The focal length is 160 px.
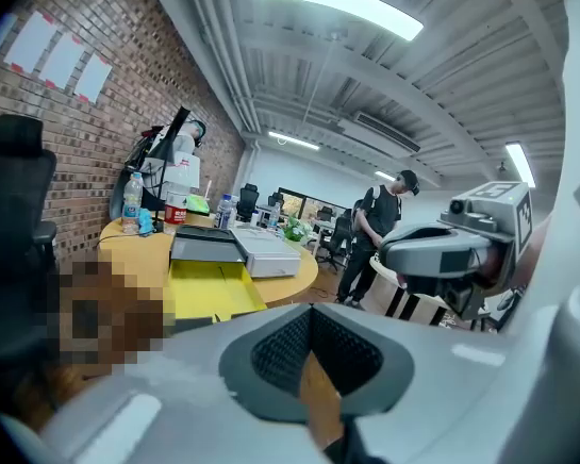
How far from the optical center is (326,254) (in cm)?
337.8

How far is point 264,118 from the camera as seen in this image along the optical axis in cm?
298.4

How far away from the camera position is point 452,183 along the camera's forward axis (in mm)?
2607

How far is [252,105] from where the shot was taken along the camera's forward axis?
7.390ft

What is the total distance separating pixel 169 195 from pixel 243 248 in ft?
1.261

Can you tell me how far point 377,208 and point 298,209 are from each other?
9.979ft

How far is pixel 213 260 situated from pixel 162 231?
0.386 m

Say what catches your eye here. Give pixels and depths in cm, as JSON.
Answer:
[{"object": "yellow drawer", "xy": [211, 282], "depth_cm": 39.3}]

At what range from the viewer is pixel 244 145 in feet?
12.363

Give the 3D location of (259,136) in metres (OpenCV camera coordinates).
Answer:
(-0.753, -2.200, 3.349)

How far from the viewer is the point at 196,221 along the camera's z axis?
70.5 centimetres

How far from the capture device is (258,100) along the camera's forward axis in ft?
7.106

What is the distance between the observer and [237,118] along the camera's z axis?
269.5 cm

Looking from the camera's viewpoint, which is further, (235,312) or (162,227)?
(162,227)

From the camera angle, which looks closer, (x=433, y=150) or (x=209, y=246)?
(x=209, y=246)

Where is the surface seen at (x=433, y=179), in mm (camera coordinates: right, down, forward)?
(3445, -1224, 2876)

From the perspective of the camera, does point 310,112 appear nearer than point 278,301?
No

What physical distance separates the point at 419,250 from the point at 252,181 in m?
4.302
